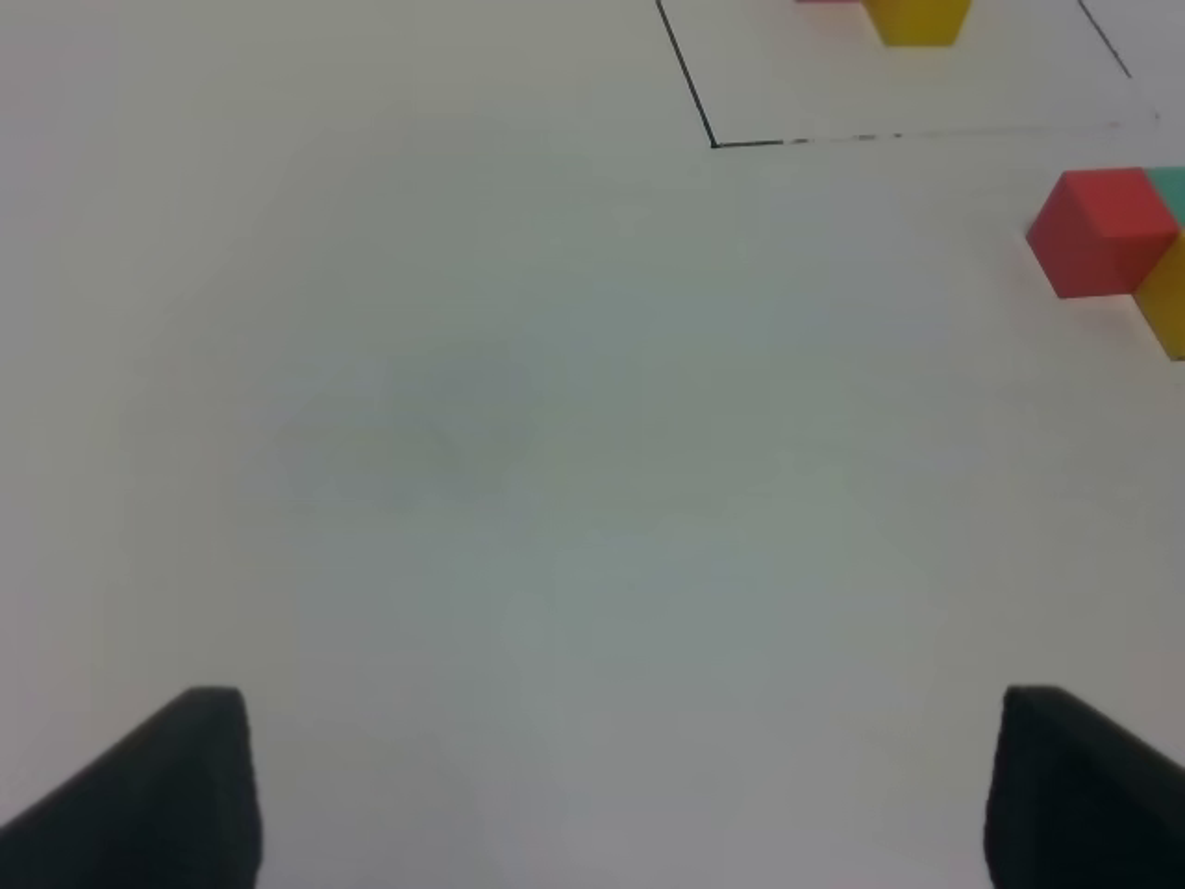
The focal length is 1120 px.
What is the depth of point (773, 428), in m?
0.438
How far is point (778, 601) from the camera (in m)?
0.395
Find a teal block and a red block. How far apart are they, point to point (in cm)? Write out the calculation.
Teal block: at (1167, 176), depth ≈ 49.3 cm
Red block: at (1104, 230), depth ≈ 47.6 cm
Offset in the image plane ≈ 4.4 cm
Depth offset = 49.3 - 47.6 = 1.7 cm
Distance = √(offset in the image plane² + depth offset²) = √(4.4² + 1.7²) = 4.7 cm
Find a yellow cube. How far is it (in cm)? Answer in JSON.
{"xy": [945, 26], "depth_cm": 58.5}
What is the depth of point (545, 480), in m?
0.416
